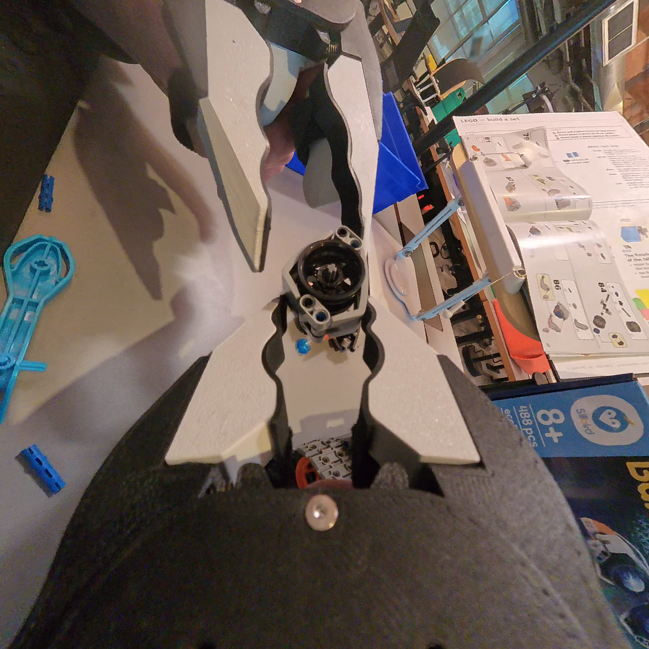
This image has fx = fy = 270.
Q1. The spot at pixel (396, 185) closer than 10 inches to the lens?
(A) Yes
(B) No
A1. B

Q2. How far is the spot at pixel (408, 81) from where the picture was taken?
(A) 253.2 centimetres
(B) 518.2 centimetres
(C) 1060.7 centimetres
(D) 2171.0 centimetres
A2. A

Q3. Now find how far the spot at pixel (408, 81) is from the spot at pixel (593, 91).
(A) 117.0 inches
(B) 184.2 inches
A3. B

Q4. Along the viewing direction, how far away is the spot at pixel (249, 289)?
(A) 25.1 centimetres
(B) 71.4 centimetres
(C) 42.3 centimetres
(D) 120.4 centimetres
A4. A

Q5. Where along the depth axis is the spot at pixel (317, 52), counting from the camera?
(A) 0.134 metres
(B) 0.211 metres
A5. A

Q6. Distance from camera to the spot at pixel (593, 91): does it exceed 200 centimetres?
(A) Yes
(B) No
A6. A

